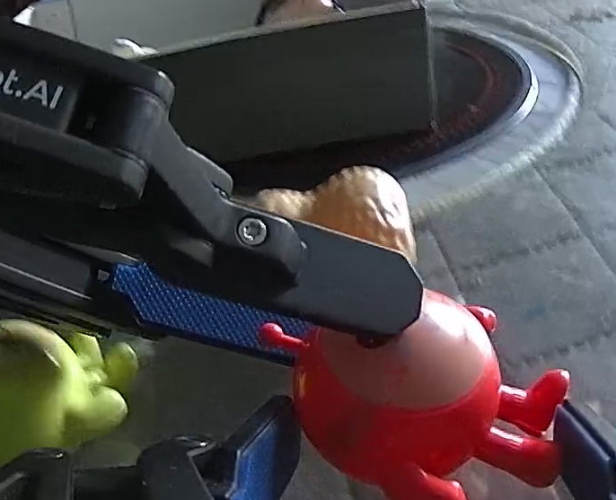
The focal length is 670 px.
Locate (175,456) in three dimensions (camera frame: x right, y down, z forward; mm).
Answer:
(-20, 29, 91)

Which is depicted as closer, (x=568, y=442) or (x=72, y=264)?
(x=568, y=442)

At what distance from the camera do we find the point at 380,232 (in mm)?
218

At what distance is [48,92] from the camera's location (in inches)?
3.50

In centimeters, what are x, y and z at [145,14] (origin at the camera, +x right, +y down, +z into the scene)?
(-12.9, -17.6, 47.7)

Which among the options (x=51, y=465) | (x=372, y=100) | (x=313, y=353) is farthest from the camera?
(x=372, y=100)

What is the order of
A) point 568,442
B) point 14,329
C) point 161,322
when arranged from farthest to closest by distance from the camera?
point 14,329 > point 161,322 > point 568,442

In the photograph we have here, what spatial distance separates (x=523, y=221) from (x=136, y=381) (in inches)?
6.41

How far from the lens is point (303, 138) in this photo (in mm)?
344

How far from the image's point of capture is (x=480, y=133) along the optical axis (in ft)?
1.091

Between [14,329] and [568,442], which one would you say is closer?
[568,442]

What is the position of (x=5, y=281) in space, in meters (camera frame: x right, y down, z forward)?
(-0.078, 0.008, 0.159)

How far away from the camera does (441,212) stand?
0.905ft

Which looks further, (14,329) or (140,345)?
(140,345)

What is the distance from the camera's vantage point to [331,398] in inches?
5.00

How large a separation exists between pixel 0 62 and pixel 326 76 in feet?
0.817

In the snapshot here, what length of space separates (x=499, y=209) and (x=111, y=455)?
0.589ft

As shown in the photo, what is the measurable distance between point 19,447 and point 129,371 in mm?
54

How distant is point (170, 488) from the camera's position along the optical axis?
0.267 feet

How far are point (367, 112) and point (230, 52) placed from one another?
3.05 inches

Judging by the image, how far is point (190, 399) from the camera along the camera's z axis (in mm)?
221

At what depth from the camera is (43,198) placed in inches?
4.07

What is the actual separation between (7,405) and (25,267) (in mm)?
45
